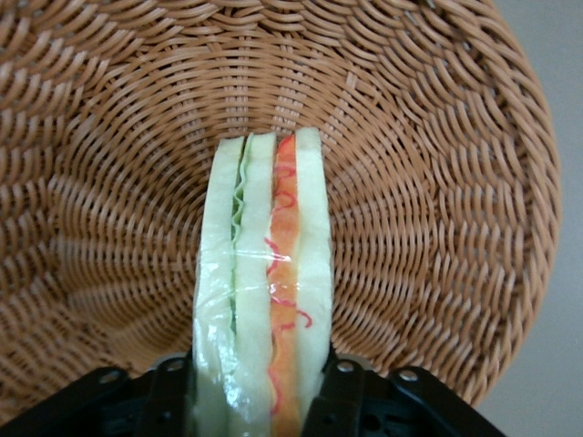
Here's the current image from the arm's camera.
**Which of the surface at (480, 177) and the surface at (269, 193) is the camera farther from?**
the surface at (480, 177)

**distance from camera to the surface at (541, 72) in cm?**
19.6 cm

**Is it the surface at (142, 201) or the surface at (280, 273) that's farther from the camera?**
the surface at (142, 201)

**Find out if the surface at (500, 195) is farther than 20 cm from the camera**
no

**Check whether the distance from the camera to the surface at (13, 243) is below 10 cm.**
no

